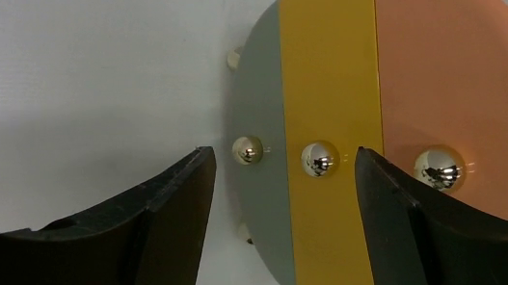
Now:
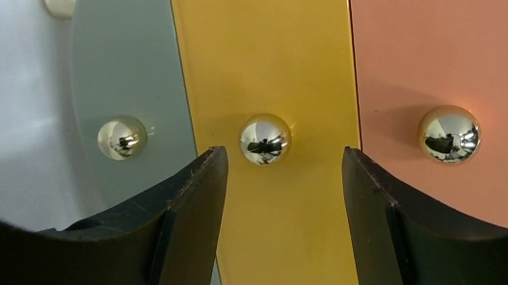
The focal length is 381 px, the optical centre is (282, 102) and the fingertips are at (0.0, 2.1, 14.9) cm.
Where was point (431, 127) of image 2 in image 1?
[420, 160]
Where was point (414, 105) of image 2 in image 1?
[420, 144]
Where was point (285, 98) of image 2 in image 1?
[338, 131]
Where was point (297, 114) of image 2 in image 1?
[345, 144]
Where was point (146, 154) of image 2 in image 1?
[260, 164]
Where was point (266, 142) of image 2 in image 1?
[320, 160]
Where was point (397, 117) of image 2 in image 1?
[406, 152]
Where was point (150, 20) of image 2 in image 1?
[270, 74]
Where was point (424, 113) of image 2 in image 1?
[422, 149]
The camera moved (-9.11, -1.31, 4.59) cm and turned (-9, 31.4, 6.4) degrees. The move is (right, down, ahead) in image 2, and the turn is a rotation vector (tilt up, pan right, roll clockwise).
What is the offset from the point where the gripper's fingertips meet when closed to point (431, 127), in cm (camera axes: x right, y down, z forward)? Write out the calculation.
In image 1: (420, 160)
Lens distortion: small
Corrected for the turn = (420, 160) rotated by (9, -31.4, -6.4) degrees = (206, 94)
Shift in x = 206 - 431 = -225 px
Pixels from centre = 206 - 282 = -76 px
Depth = (focal length * move right - pixels from centre * move ahead) / shift = (381 * (-9.11) - (-76) * 4.59) / (-225) = (-3470.91 - (-348.84)) / (-225) = -3122.07 / (-225) = 13.9 cm
Right of the camera = (x - centre x) * depth / focal length = (431 - 282) * 13.9 / 381 = 5.4 cm
Down from the camera = (y - centre y) * depth / focal length = (127 - 102) * 13.9 / 381 = 0.9 cm
From the fingertips = (right, down, depth) - fingertips = (5.4, 0.9, 13.9) - (0.0, 2.1, 14.9) = (5.4, -1.2, -1.0) cm
If I closed now, would that point be between the fingertips? no
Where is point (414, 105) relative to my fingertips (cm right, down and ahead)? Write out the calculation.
In image 1: (420, 144)
Lens distortion: small
Corrected for the turn = (420, 144) rotated by (9, -31.4, -6.4) degrees = (205, 79)
Shift in x = 205 - 414 = -209 px
Pixels from centre = 205 - 282 = -77 px
Depth = (focal length * move right - pixels from centre * move ahead) / shift = (381 * (-9.11) - (-77) * 4.59) / (-209) = (-3470.91 - (-353.43)) / (-209) = -3117.48 / (-209) = 14.9 cm
Right of the camera = (x - centre x) * depth / focal length = (414 - 282) * 14.9 / 381 = 5.2 cm
Down from the camera = (y - centre y) * depth / focal length = (105 - 102) * 14.9 / 381 = 0.1 cm
From the fingertips = (right, down, depth) - fingertips = (5.2, 0.1, 14.9) - (0.0, 2.1, 14.9) = (5.2, -2.0, 0.0) cm
If I closed now, would that point be between the fingertips? no
